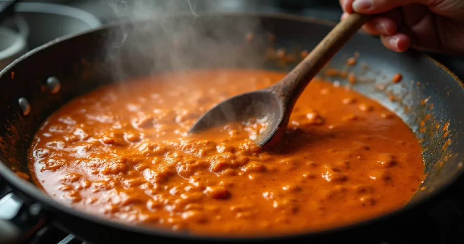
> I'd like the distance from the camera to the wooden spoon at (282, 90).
Close to 0.391 m.
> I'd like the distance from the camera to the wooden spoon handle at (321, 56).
Close to 0.399 m.
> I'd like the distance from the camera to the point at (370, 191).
Close to 0.345 m.
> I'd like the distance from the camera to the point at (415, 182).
Close to 0.356 m.
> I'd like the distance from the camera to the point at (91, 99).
Close to 0.436 m.
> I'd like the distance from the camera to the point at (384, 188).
Close to 0.348 m.
